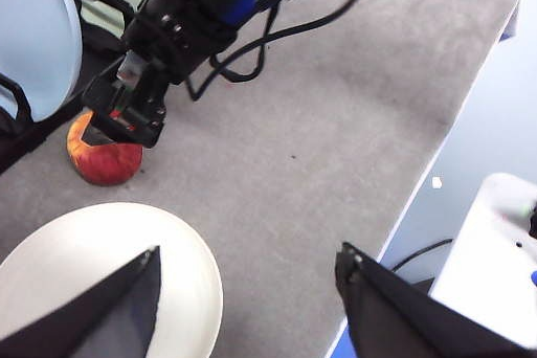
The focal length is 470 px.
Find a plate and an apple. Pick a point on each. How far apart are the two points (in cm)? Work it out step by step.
Plate: at (10, 14), depth ~ 50.5 cm
Apple: at (111, 163), depth ~ 46.4 cm
Offset in the image plane ~ 19.7 cm
Depth offset = 50.5 - 46.4 = 4.1 cm
Straight-line distance = sqrt(offset in the image plane**2 + depth offset**2) = sqrt(19.7**2 + 4.1**2) = 20.1 cm
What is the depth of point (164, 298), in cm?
42.5
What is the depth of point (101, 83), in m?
0.366
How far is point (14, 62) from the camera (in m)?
0.519
